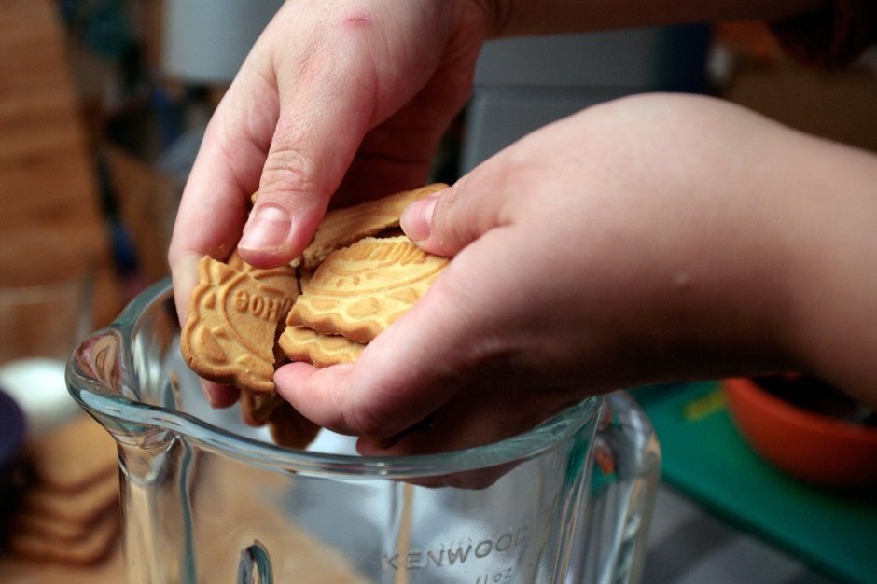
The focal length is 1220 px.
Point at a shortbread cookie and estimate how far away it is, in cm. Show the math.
Location: (366, 288)
Opposite edges: (287, 324), (446, 258)
Apparent span = √((446 − 287)² + (324 − 258)²) = 172 px
Actual span ≈ 4.9 cm
Depth = focal length × actual span / apparent span = 1220 × 4.9 / 172 = 34.8 cm
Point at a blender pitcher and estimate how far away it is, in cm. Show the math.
Location: (347, 495)
Opposite edges: (72, 393), (646, 528)
Apparent span = √((646 − 72)² + (528 − 393)²) = 590 px
Actual span ≈ 16.9 cm
Depth = focal length × actual span / apparent span = 1220 × 16.9 / 590 = 34.9 cm
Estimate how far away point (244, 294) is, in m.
0.361
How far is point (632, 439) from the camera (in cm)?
39.5
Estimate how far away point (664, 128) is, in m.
0.305
